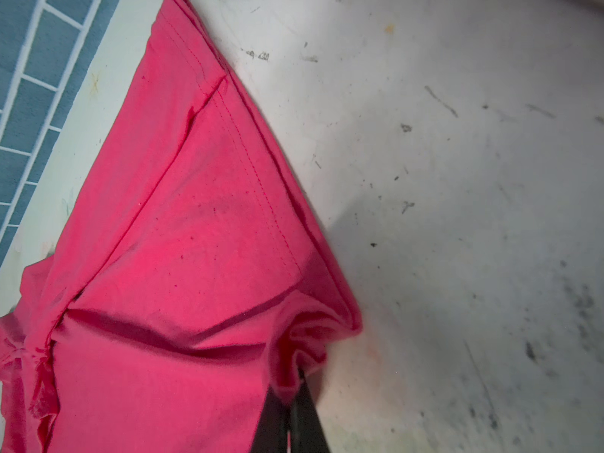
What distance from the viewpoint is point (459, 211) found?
0.10m

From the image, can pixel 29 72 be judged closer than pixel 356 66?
No

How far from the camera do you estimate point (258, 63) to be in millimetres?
163

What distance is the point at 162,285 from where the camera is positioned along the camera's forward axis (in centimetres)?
18.5

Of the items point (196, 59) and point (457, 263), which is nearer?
point (457, 263)

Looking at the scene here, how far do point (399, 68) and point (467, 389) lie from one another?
12.5 cm

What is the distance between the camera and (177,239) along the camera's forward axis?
177mm

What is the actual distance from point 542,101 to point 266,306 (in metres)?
0.14

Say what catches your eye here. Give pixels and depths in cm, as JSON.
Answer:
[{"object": "pink hem", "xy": [230, 235], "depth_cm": 15.6}]

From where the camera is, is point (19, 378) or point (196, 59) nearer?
point (196, 59)

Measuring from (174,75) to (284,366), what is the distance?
208 mm

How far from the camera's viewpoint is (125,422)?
0.20 metres

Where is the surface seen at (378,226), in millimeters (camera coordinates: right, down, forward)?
(34, 0, 117)

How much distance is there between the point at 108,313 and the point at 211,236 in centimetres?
14.9

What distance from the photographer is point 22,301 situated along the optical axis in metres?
0.34

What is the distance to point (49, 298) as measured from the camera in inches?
10.73

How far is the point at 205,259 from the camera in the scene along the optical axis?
165mm

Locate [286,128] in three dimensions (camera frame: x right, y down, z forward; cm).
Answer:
(-0.9, -5.2, 14.7)
